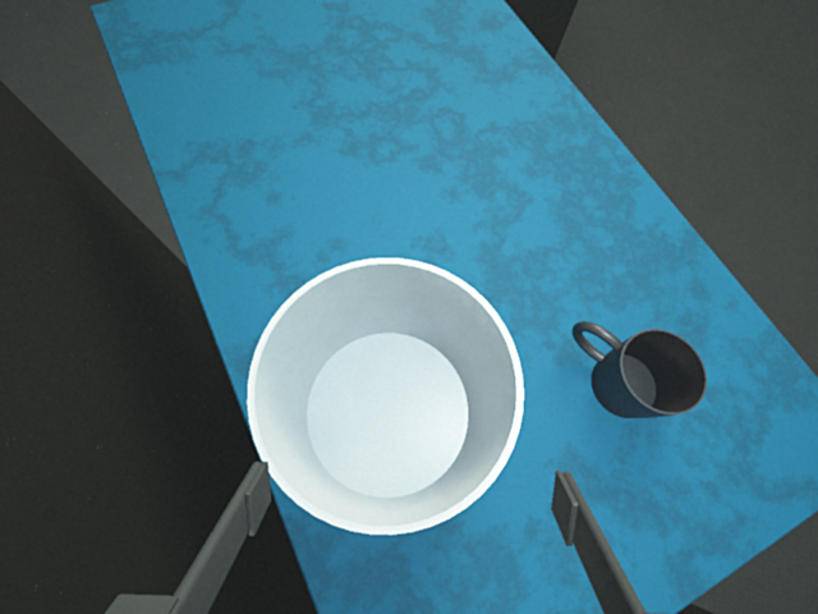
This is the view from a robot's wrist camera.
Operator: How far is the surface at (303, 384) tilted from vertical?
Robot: 6°
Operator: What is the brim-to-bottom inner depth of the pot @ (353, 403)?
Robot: 5.7 inches
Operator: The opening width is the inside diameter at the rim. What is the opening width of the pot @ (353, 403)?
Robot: 6.7 inches
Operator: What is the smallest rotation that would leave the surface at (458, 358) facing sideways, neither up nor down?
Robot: 6°
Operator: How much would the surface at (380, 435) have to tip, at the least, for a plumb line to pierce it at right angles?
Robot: 0°
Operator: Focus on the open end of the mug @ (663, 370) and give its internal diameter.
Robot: 2.8 inches
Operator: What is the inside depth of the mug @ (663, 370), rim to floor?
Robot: 2.6 inches
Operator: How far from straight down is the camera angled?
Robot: 21°
